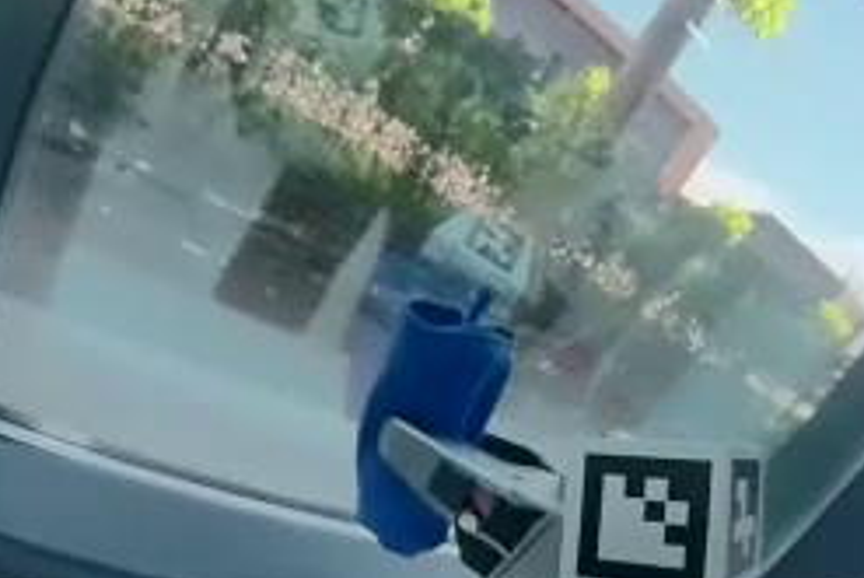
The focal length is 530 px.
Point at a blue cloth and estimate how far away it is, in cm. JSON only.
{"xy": [445, 369], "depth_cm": 27.9}
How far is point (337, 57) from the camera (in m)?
0.262
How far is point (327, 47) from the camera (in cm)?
25.7
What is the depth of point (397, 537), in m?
0.298
